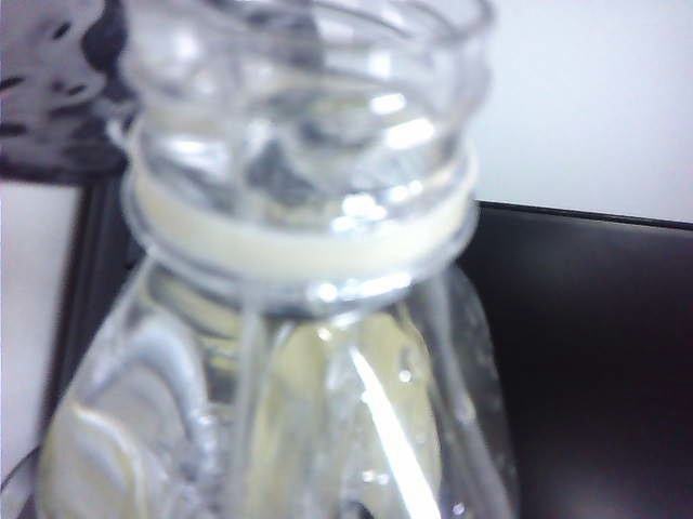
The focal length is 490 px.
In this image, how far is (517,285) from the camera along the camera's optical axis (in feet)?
0.641

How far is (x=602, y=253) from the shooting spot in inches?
7.51

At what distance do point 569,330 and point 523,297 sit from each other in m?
0.020

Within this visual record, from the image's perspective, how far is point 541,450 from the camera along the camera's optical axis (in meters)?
0.186

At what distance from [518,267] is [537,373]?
0.041 meters

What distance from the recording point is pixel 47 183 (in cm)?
17.9

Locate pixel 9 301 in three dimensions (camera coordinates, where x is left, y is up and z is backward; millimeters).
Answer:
(119, -15, -171)

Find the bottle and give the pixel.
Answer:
[304, 281]

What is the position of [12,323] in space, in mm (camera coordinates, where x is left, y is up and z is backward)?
(119, -23, -173)

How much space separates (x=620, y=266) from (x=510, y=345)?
51 millimetres

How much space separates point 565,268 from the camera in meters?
0.193

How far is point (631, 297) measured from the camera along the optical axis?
0.187m

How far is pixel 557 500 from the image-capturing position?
182 mm

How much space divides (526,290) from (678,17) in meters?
0.209

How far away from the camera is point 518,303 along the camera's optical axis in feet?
0.638
